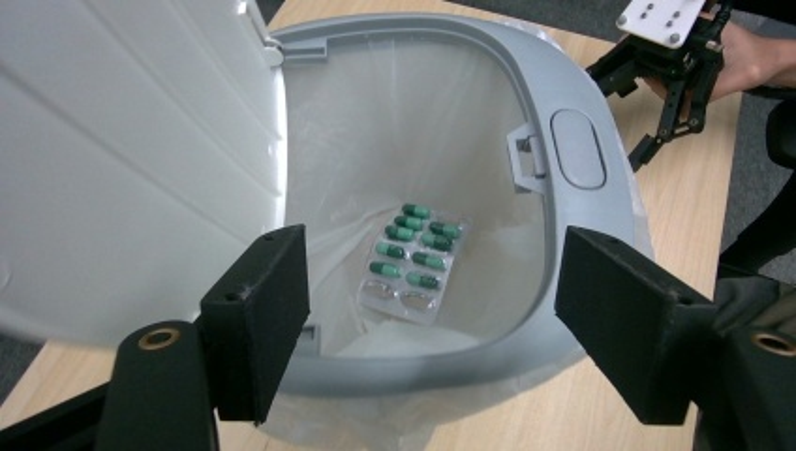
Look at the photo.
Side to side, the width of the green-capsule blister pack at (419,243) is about 0.05 m.
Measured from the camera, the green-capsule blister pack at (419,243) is 0.27 m away.
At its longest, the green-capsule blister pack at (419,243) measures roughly 0.08 m.
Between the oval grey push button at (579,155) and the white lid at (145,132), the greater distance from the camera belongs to the oval grey push button.
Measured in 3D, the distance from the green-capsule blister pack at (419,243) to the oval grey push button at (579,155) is 0.12 m.
